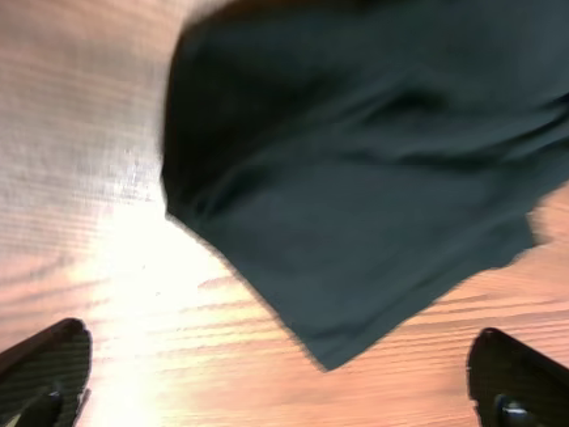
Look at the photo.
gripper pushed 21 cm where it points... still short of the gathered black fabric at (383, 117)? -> No.
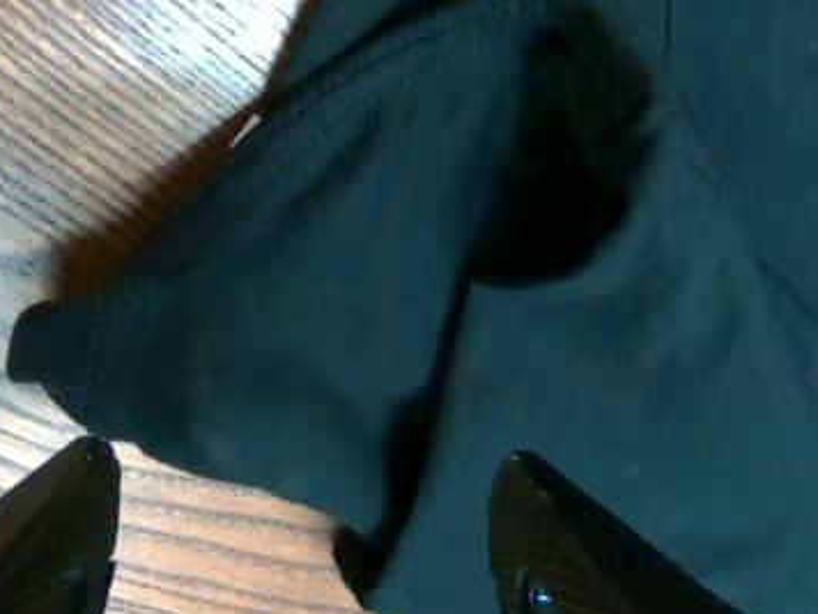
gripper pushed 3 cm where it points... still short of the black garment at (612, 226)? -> Yes.
